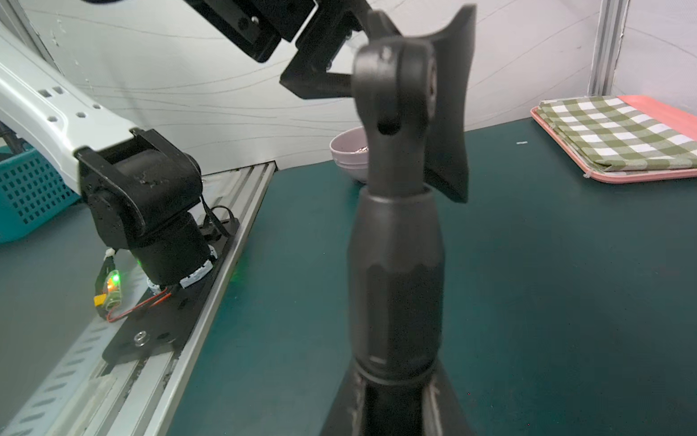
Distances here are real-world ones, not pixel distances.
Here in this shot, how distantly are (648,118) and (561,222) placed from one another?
1.080 feet

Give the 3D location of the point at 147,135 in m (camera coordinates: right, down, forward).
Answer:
(-0.189, -0.075, 0.311)

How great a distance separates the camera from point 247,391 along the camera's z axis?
0.846 feet

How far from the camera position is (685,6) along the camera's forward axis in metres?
0.41

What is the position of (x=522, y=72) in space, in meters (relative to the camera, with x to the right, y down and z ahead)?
(0.365, -0.284, 0.572)

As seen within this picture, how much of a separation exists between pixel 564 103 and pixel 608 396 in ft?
1.86

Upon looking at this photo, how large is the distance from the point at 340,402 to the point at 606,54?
79.3 centimetres

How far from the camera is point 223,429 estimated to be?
0.786 feet

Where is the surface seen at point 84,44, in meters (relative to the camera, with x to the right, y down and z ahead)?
(-0.448, -0.280, 0.566)

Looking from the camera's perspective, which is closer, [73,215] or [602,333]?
[602,333]

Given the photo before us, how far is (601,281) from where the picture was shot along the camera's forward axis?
0.26m

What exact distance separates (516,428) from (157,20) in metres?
0.71

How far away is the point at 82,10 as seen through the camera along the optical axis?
0.54 metres

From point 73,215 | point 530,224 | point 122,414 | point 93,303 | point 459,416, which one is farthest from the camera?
point 73,215

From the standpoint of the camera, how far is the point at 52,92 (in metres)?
0.30

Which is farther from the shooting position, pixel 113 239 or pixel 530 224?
pixel 530 224

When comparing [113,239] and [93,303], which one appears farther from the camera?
[93,303]

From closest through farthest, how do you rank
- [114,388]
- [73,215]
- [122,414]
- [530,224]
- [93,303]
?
[122,414] < [114,388] < [530,224] < [93,303] < [73,215]

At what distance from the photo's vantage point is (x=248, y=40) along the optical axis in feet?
0.49

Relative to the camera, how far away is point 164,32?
1.813ft

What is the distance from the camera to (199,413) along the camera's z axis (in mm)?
254

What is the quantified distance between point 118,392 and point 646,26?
898 millimetres

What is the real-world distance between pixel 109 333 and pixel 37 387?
0.05 meters
